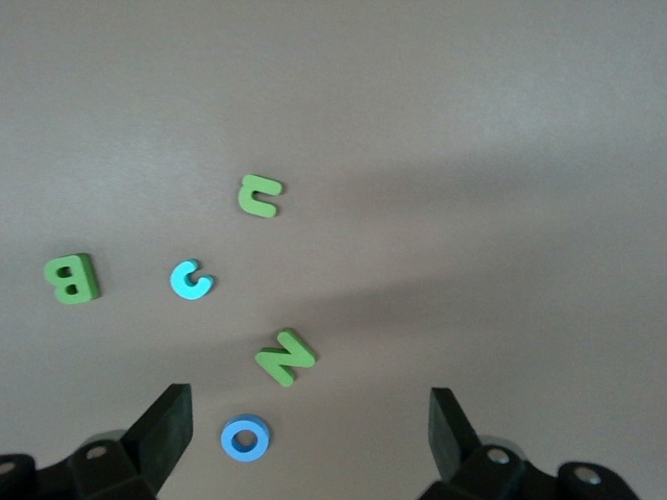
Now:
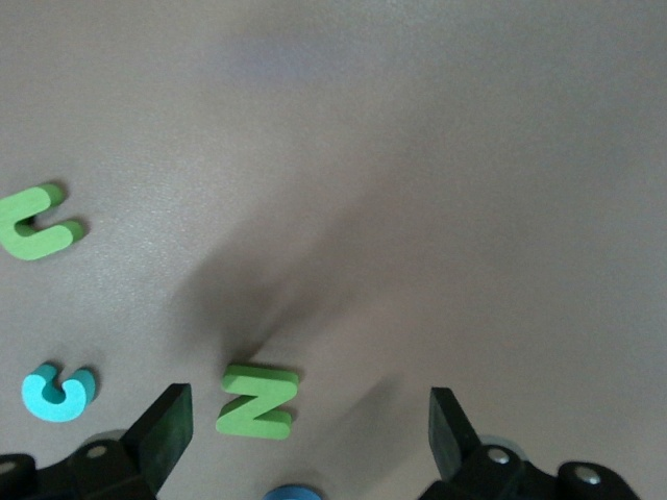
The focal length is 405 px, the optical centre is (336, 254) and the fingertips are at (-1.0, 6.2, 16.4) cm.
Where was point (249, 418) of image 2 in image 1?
[277, 362]
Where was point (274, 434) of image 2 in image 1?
[282, 381]
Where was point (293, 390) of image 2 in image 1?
[312, 362]
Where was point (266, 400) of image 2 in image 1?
[293, 359]
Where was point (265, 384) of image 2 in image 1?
[300, 349]
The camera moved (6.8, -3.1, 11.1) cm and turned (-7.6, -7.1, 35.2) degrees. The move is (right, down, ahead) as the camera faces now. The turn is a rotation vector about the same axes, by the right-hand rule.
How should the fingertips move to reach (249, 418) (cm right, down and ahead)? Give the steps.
Match in image 1: (277, 362)
Lens distortion: small
Corrected for the turn = (277, 362) rotated by (7.6, 7.1, -35.2) degrees = (381, 308)
Parallax in x = 381 - 249 = 132 px
Pixels from centre = 381 - 336 = 45 px
Depth = (focal length × move right - pixels from centre × move ahead) / parallax = (405 × 6.8 - 45 × 11.1) / 132 = (2754 - 499.5) / 132 = 2254.5 / 132 = 17.1 cm
Right of the camera = (x - centre x) × depth / focal length = (249 - 336) × 17.1 / 405 = -3.7 cm
Down from the camera = (y - centre y) × depth / focal length = (418 - 254) × 17.1 / 405 = 6.9 cm
From the fingertips = (right, down, depth) - fingertips = (-3.7, 6.9, 17.1) - (-1.0, 6.2, 16.4) = (-2.7, 0.7, 0.7) cm
Is that point where the fingertips would close? maybe
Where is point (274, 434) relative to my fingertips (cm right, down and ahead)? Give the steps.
Match in image 1: (282, 381)
Lens distortion: small
Corrected for the turn = (282, 381) rotated by (7.6, 7.1, -35.2) degrees = (395, 320)
Parallax in x = 395 - 274 = 121 px
Pixels from centre = 395 - 336 = 59 px
Depth = (focal length × move right - pixels from centre × move ahead) / parallax = (405 × 6.8 - 59 × 11.1) / 121 = (2754 - 654.9) / 121 = 2099.1 / 121 = 17.3 cm
Right of the camera = (x - centre x) × depth / focal length = (274 - 336) × 17.3 / 405 = -2.6 cm
Down from the camera = (y - centre y) × depth / focal length = (434 - 254) × 17.3 / 405 = 7.7 cm
From the fingertips = (right, down, depth) - fingertips = (-2.6, 7.7, 17.3) - (-1.0, 6.2, 16.4) = (-1.6, 1.5, 0.9) cm
Is that point where the fingertips would close? maybe
